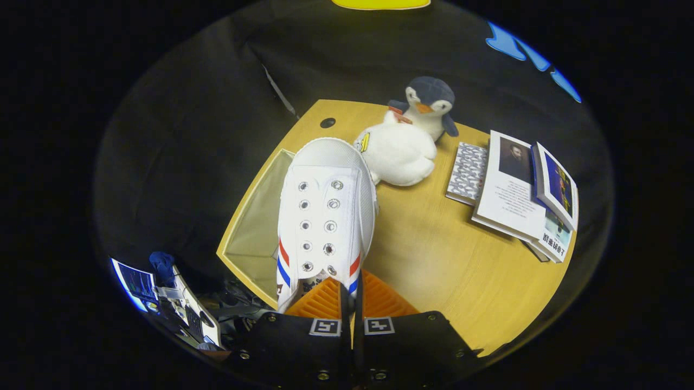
Input: The plush penguin seen at (x=429, y=105) and the wooden table seen at (x=434, y=255): which is further from the camera?
Output: The wooden table.
Input: From where the camera stands, is the white shoe seen at (x=327, y=217) or the storage box seen at (x=255, y=233) closer?
Output: The white shoe.
Input: Need depth of the white plush toy seen at (x=398, y=155) from the camera. (Unit: metres)
Output: 0.328 meters.
Input: Tell me whether the surface at (x=353, y=249) is closer to the camera than the surface at (x=390, y=138). True or false?
Output: True.
Input: how far between the storage box seen at (x=255, y=233) and the plush penguin seen at (x=429, y=105)
(Unit: metres)
Output: 0.467 meters.
Input: Give me the depth of the surface at (x=439, y=228). (Unit: metres)
Output: 0.350 meters.
Input: How far back from the lens is the surface at (x=461, y=268)? (Unit: metres)
Output: 0.303 meters.
Input: Is the surface at (x=293, y=327) less than 0.042 meters away from where the picture was taken? True or false?
Output: False.
